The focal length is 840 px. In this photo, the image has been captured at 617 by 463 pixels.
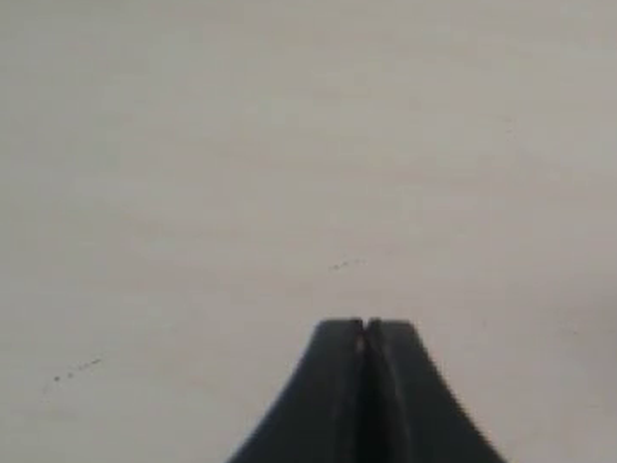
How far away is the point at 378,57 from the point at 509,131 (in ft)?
0.352

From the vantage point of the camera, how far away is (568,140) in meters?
0.465

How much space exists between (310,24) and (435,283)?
0.252 metres

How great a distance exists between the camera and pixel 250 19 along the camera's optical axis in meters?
0.560

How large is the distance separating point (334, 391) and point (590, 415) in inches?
10.04

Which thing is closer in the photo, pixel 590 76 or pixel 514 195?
pixel 514 195

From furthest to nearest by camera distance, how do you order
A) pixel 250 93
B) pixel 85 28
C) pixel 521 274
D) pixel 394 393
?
1. pixel 85 28
2. pixel 250 93
3. pixel 521 274
4. pixel 394 393

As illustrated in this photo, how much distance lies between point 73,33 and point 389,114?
0.210m

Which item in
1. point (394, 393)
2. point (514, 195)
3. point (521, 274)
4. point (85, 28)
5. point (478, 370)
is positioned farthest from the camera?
point (85, 28)

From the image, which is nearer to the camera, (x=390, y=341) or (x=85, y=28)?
(x=390, y=341)

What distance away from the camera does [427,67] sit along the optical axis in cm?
52.3

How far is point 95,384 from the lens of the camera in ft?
1.080

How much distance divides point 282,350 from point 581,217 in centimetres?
17.0

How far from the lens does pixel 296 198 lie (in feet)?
1.373

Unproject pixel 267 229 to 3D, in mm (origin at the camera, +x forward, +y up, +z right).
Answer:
(401, 1, -19)

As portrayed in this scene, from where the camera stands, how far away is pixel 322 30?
55.5 centimetres

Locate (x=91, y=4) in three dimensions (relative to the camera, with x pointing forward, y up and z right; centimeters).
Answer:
(56.6, 15.2, -14.4)

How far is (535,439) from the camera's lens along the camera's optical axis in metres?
0.314

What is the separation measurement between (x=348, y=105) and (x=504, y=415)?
0.725 feet

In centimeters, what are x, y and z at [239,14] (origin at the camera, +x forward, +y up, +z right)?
(56.6, 14.6, -4.7)

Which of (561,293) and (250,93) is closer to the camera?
(561,293)

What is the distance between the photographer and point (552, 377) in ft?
1.100

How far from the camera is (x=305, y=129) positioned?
0.464 m
